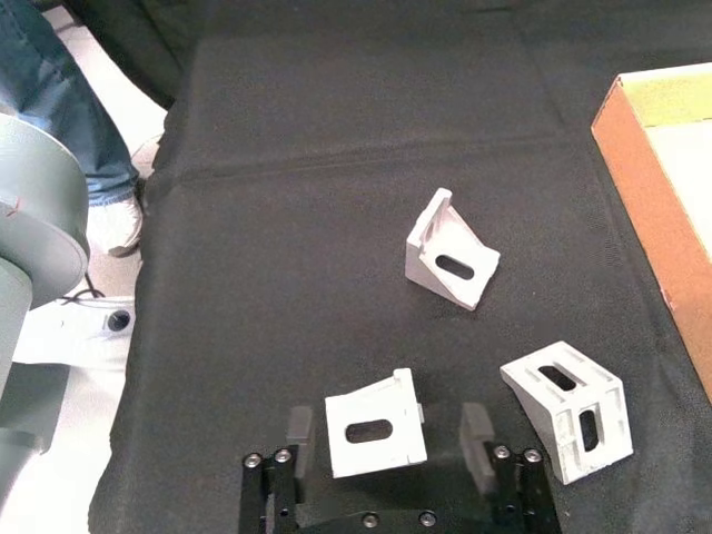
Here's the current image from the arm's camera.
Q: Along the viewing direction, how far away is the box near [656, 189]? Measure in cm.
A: About 22 cm.
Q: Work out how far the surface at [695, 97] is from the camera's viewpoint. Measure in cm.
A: About 25 cm.
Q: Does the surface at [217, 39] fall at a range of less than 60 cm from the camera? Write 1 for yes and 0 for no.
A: 1
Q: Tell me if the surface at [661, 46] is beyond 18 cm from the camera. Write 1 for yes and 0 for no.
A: 1
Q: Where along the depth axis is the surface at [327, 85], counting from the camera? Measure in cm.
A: About 31 cm.
